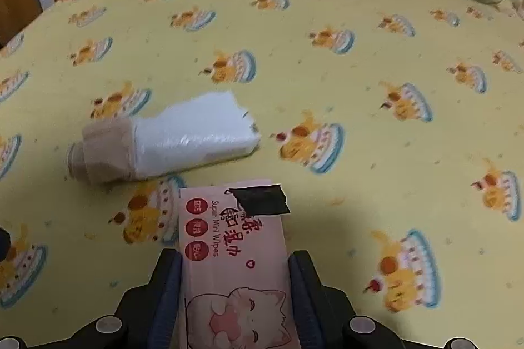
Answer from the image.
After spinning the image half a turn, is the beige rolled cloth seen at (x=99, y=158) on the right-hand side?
Yes.
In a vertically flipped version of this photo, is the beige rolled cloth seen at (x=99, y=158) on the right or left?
Left.
